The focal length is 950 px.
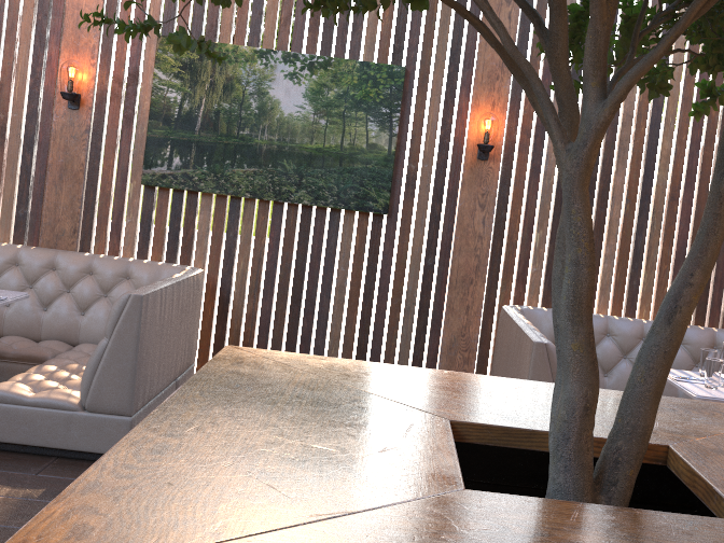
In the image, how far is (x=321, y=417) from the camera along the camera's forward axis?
2.10 meters

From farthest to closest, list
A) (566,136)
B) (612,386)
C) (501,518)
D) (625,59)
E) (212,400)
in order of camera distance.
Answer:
(612,386), (625,59), (212,400), (566,136), (501,518)

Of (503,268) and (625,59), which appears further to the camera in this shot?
(503,268)

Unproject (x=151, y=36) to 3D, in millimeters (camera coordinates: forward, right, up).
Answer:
(6382, -1397, 1568)

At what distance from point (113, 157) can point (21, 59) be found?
34.8 inches

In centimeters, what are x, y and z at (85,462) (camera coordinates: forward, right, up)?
(483, -135, -94)

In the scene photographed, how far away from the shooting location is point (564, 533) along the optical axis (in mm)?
1518

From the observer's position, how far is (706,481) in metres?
1.93

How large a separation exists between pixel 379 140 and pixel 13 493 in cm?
318

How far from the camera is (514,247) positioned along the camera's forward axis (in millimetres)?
6407

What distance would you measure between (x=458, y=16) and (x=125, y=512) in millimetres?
5379

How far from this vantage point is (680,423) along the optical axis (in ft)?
8.03

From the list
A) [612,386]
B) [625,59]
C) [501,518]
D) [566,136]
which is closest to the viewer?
[501,518]

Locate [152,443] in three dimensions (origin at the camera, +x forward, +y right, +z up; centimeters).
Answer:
(178, -38, -31)

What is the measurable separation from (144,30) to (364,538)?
1591mm

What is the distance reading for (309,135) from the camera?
20.8ft

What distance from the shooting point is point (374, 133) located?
20.7 feet

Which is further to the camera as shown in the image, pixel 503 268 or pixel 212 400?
pixel 503 268

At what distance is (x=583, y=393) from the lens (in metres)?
1.84

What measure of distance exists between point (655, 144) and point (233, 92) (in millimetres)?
2854

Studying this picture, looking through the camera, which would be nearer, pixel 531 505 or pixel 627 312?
pixel 531 505

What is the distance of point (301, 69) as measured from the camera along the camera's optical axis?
6296 mm

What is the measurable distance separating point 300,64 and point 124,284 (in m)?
1.84
